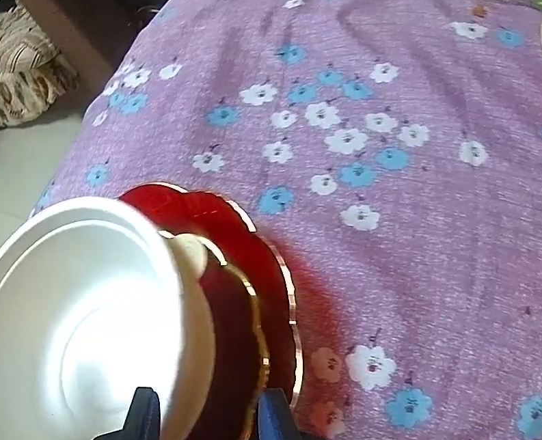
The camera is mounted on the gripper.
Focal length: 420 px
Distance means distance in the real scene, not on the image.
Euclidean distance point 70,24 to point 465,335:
140.4 cm.
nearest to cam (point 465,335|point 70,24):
Point 465,335.
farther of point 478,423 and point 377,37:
Point 377,37.
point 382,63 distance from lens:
29.6 cm.
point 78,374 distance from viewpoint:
19.5 cm.
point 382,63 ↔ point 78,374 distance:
29.2 cm.
